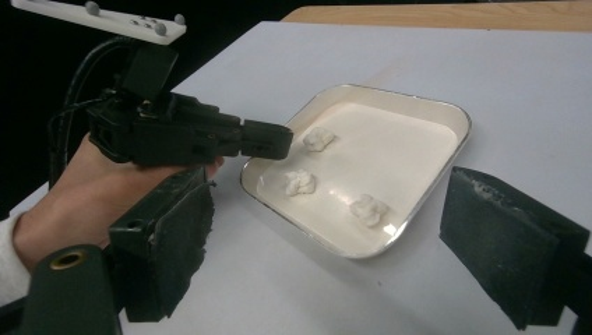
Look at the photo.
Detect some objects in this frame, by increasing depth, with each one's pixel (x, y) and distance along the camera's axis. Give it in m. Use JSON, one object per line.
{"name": "white cotton ball", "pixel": [367, 210], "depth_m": 0.203}
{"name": "white metal tray", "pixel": [391, 147], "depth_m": 0.251}
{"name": "white cotton ball", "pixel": [302, 182], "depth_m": 0.252}
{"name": "white cotton ball", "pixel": [317, 140], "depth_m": 0.276}

